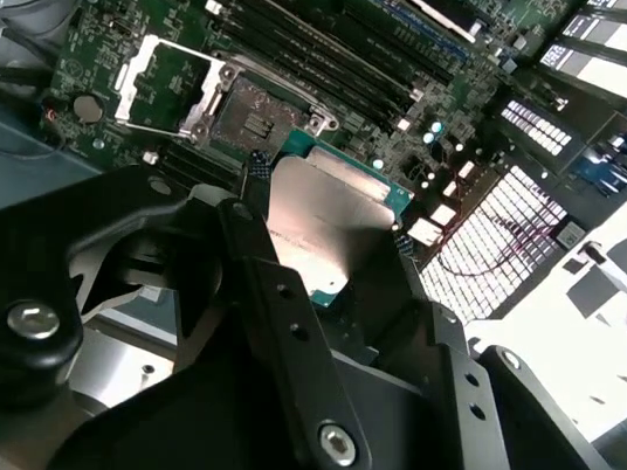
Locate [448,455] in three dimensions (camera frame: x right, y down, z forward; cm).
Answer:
(2.2, 3.5, 7.4)

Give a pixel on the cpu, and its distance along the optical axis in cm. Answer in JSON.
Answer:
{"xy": [330, 220], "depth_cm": 14.7}

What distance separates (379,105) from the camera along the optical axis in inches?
13.32

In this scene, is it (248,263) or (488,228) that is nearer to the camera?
(248,263)

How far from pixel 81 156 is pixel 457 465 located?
1.179 ft

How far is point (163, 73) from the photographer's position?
0.324 meters

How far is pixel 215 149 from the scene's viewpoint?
13.85 inches

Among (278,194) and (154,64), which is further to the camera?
(154,64)

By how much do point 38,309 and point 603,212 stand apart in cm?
24.4

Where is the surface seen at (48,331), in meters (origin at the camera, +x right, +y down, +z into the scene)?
(-0.036, 0.013, 0.061)

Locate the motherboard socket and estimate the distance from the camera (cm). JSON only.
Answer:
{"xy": [255, 112], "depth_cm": 33.8}

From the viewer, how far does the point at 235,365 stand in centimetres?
7.5

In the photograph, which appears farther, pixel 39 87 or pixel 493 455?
pixel 39 87

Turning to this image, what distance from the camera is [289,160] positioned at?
137 mm

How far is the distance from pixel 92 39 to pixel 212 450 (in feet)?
1.080

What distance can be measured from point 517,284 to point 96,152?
1.010ft

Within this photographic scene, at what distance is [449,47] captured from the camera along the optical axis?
324 mm

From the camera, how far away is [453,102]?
0.344m

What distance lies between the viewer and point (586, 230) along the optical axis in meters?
0.232
